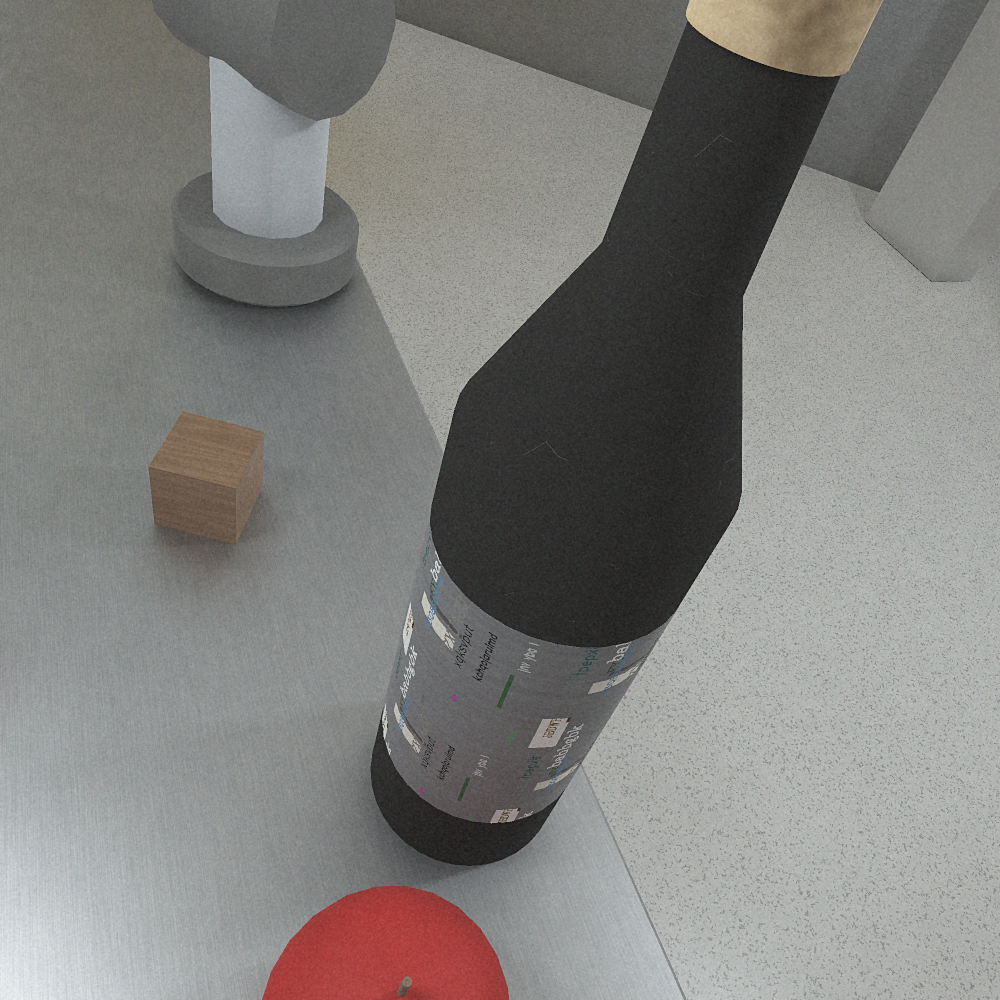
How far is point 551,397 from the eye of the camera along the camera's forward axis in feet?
0.610

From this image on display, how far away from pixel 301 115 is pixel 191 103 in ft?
0.900

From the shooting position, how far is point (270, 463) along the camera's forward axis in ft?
1.451

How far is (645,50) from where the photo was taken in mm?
2570

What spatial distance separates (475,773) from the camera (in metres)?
0.272

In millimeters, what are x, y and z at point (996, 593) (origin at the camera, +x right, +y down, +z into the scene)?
(860, 162, 1493)

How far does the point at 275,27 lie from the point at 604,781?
92.4cm

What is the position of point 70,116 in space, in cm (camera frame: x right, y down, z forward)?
(-31.5, -28.1, 63.1)

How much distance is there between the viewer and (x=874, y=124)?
2.511 metres

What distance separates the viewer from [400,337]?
1.617 m

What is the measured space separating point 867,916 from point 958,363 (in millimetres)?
1420

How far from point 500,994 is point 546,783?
0.204ft

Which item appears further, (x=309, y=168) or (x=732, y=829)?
(x=732, y=829)

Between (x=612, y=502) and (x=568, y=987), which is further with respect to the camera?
(x=568, y=987)

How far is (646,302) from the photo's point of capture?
0.172 meters

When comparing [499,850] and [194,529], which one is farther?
[194,529]

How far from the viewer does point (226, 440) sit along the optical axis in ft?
1.293

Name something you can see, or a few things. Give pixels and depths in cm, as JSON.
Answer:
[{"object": "bottle", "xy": [601, 446], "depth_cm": 18.4}]
